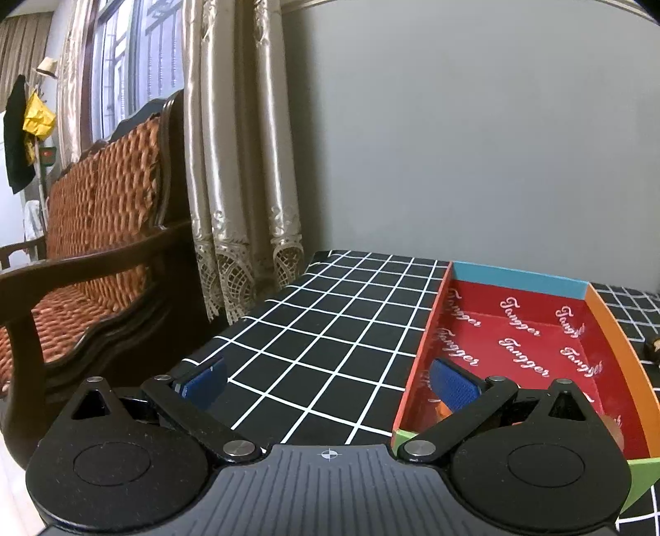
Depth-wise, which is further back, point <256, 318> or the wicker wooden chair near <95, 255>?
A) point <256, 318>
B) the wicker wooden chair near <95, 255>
B

